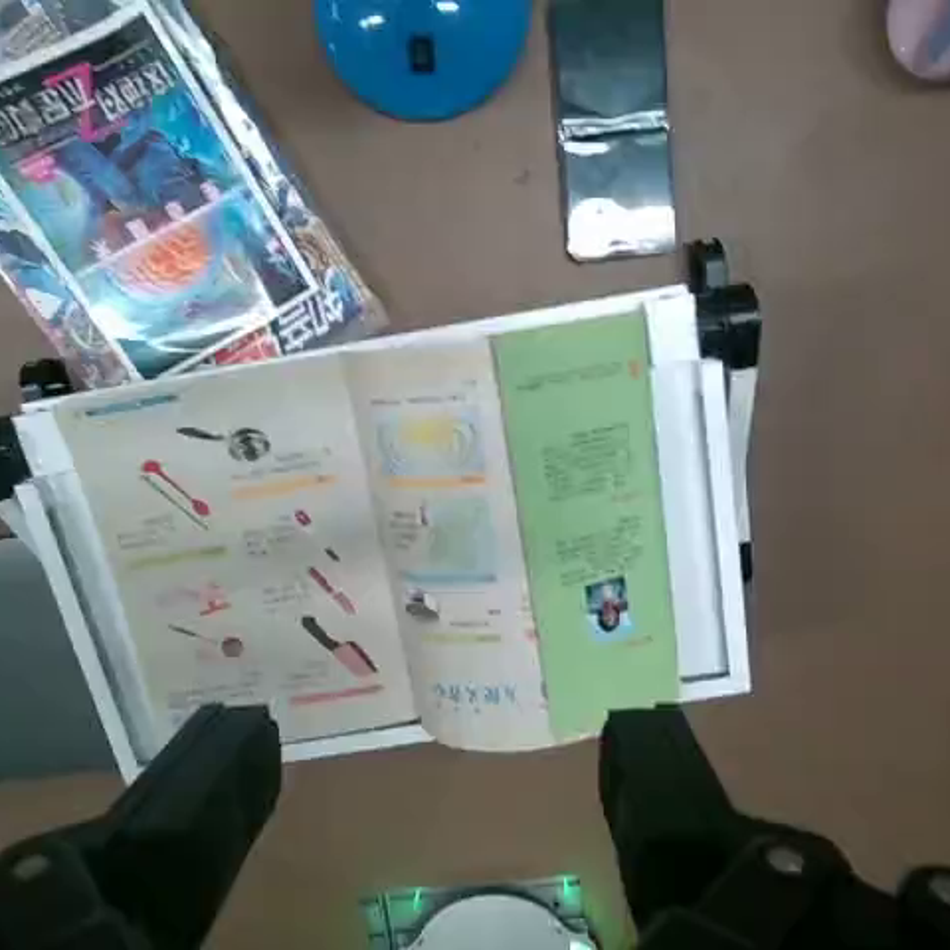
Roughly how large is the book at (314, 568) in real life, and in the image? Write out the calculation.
True size: about 33.2 cm
Edges: (118, 600), (662, 513)
Apparent size = sqrt((662 - 118)^2 + (600 - 513)^2) = 551 px
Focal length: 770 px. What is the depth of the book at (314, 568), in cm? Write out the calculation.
Depth = focal length * true size / apparent size = 770 * 33.2 / 551 = 46.4 cm
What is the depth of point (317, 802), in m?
0.661
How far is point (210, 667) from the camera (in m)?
0.480
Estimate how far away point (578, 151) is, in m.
0.513
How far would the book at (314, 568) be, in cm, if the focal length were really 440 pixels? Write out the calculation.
Depth = focal length * true size / apparent size = 440 * 33.2 / 551 = 26.5 cm
